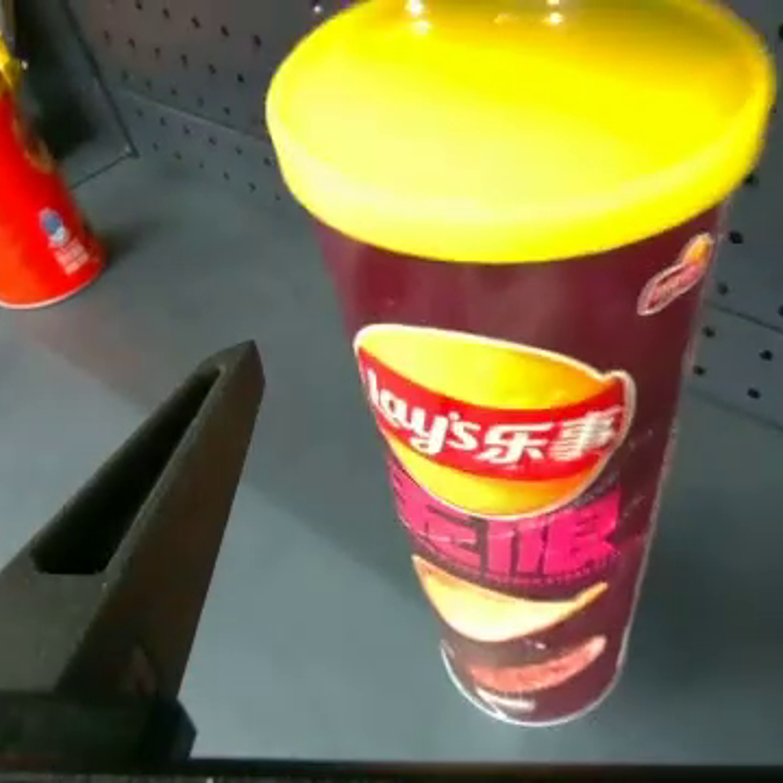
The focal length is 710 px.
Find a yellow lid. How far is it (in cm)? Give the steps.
Position in the image: (507, 131)
Endpoints: (270, 131), (762, 131)
Span in the image = 762 − 270 = 492 px
Actual span ≈ 5.7 cm
Distance from the camera = focal length × actual span ÷ span in the image = 710 × 5.7 ÷ 492 = 8.2 cm
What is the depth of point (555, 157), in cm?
7.6
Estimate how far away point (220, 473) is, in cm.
10.7
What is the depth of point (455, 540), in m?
0.137
